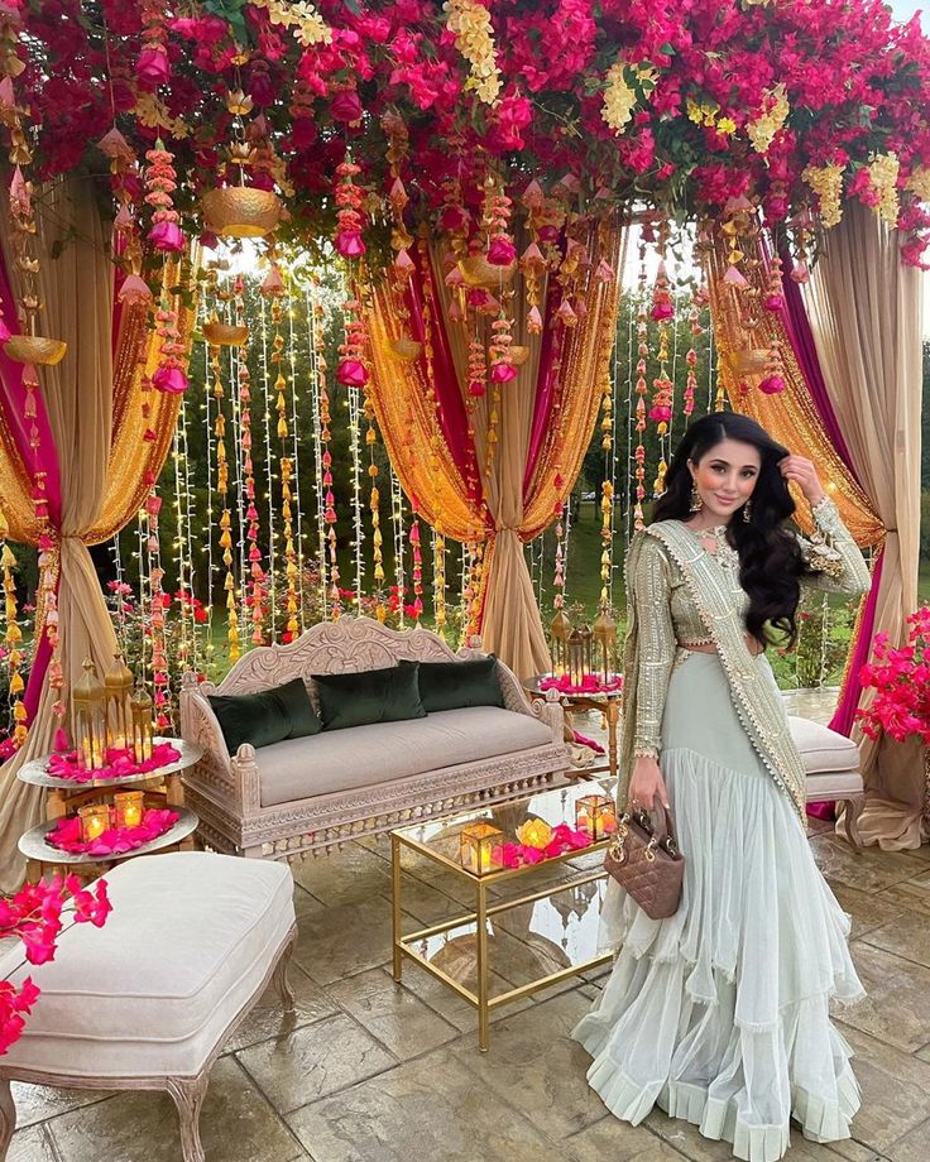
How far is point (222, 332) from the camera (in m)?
3.653
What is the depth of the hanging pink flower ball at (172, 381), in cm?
292.6
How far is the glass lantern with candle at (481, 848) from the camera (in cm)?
281.1
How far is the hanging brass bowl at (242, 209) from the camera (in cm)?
293.4
